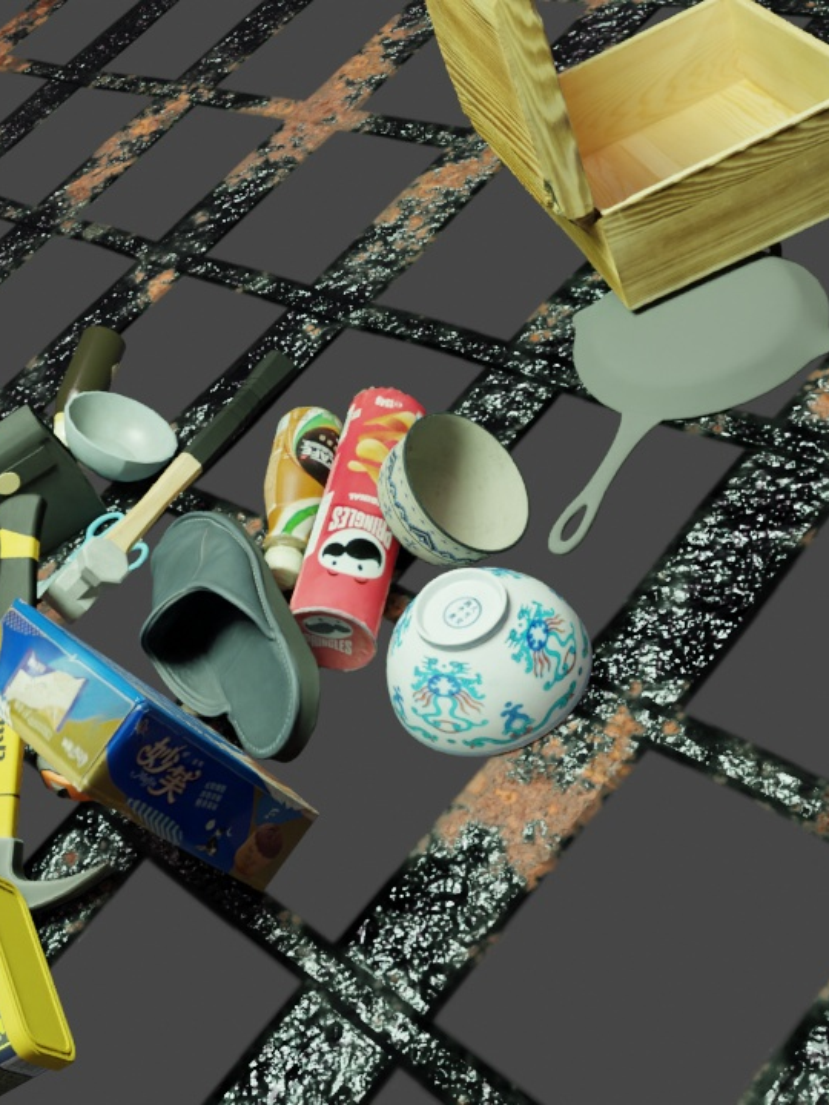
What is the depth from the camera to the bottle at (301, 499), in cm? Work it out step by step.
Opposite edges: (330, 410), (279, 587)
True size across the line of sight ≈ 14.9 cm
Size in the image = √((330 - 279)² + (587 - 410)²) = 184 px
Focal length ≈ 1410 px
Distance from the camera = focal length × true size / size in the image = 1410 × 14.9 / 184 = 114.2 cm
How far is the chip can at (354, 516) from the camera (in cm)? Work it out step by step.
Opposite edges: (388, 388), (322, 668)
True size across the line of sight ≈ 22.2 cm
Size in the image = √((388 - 322)² + (668 - 388)²) = 288 px
Distance from the camera = focal length × true size / size in the image = 1410 × 22.2 / 288 = 108.7 cm
